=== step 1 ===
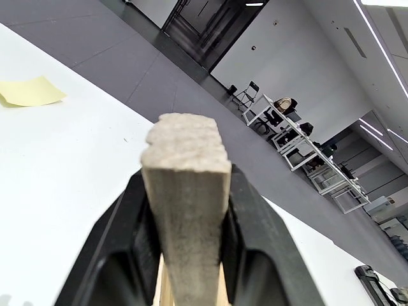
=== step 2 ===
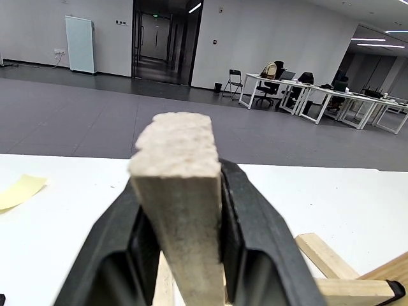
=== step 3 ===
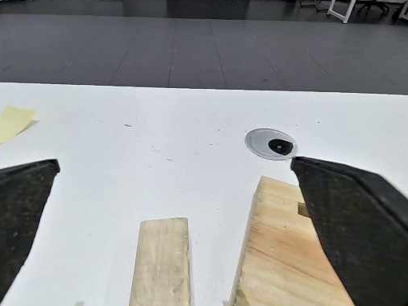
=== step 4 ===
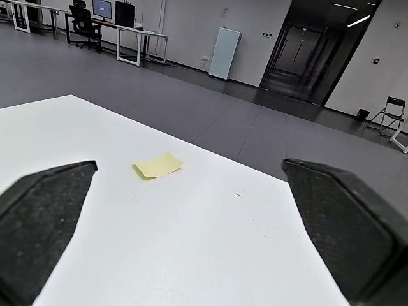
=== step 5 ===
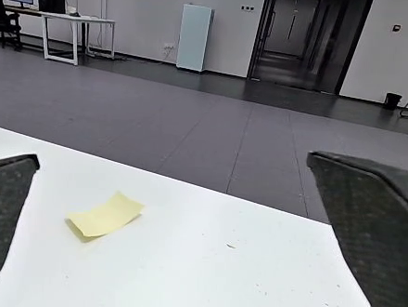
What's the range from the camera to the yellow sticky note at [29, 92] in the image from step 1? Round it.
From the lens, the yellow sticky note at [29, 92] in the image from step 1 is about 27 cm away.
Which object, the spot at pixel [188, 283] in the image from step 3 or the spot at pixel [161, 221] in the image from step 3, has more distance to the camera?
Between the spot at pixel [188, 283] in the image from step 3 and the spot at pixel [161, 221] in the image from step 3, the one lying at greater depth is the spot at pixel [161, 221] in the image from step 3.
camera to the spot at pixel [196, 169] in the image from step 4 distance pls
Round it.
Relative to the camera, the spot at pixel [196, 169] in the image from step 4 sits at a depth of 40 cm.
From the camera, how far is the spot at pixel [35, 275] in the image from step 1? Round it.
The distance between the lens and the spot at pixel [35, 275] in the image from step 1 is 16 cm.
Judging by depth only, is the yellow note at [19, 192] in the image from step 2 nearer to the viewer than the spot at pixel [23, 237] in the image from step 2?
no
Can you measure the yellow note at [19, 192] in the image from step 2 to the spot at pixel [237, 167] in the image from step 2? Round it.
In the real scene, the yellow note at [19, 192] in the image from step 2 and the spot at pixel [237, 167] in the image from step 2 are separated by 38 cm, point to point.
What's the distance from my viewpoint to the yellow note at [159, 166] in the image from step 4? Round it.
Relative to the camera, the yellow note at [159, 166] in the image from step 4 sits at a depth of 37 cm.
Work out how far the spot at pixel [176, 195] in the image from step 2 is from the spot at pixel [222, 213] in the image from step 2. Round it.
Taking depth into account, the spot at pixel [176, 195] in the image from step 2 and the spot at pixel [222, 213] in the image from step 2 are 2 cm apart.
